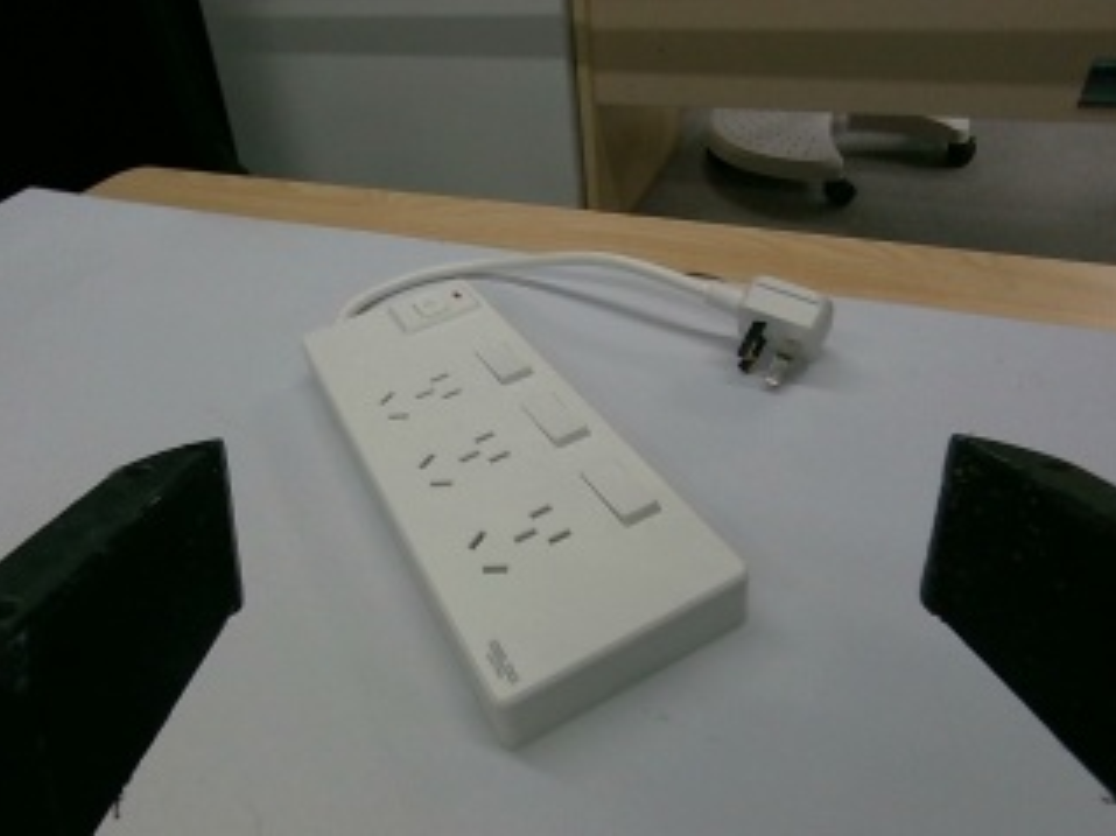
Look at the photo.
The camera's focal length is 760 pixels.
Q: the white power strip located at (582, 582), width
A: 8.5cm
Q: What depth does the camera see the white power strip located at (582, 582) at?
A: 22.9cm
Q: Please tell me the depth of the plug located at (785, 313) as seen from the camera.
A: 30.9cm
